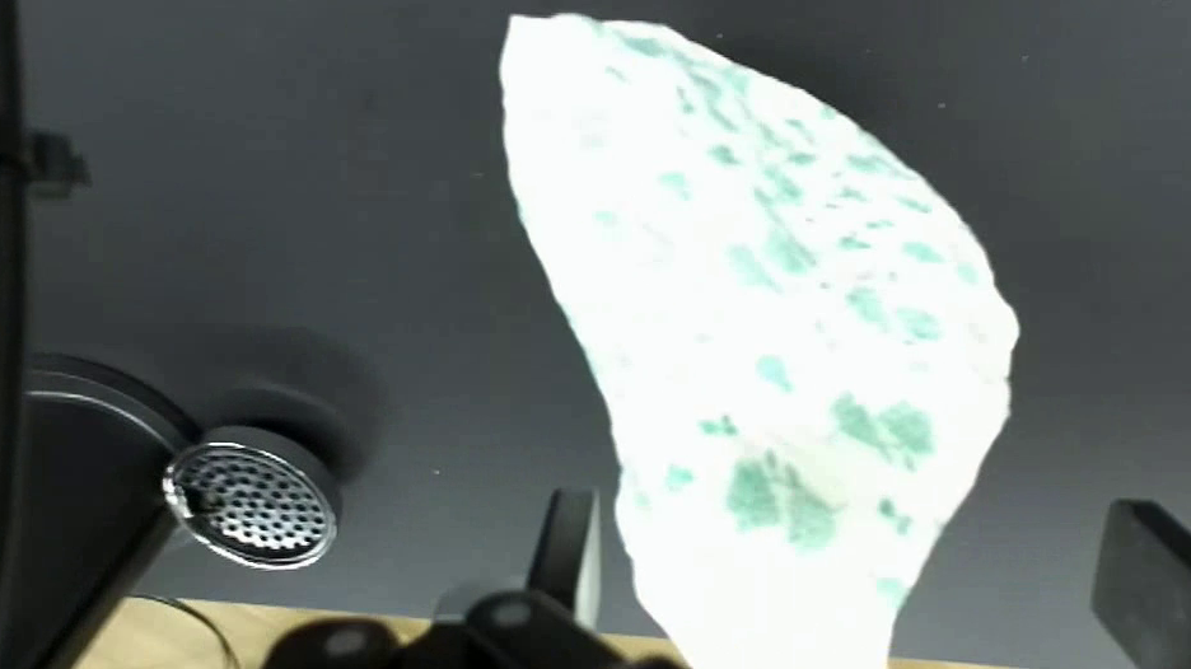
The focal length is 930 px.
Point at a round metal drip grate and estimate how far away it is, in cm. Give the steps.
Pixel: (251, 495)
Endpoints: (175, 460), (335, 534)
Span in the image = sqrt((335 - 175)^2 + (534 - 460)^2) = 176 px
Real span: about 8.9 cm
Distance from the camera = focal length * real span / span in the image = 930 * 8.9 / 176 = 47.0 cm
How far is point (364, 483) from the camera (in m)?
0.532
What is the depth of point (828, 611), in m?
0.205
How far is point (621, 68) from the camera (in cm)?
25.2
